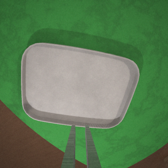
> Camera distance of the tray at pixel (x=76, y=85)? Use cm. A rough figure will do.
21 cm
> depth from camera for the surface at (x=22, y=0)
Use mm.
146 mm
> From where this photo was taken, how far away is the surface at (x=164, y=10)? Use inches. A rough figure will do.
7 in
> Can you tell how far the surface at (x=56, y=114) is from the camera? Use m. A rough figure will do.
0.23 m
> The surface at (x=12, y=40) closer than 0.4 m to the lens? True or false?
true
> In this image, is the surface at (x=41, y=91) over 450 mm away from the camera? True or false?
false
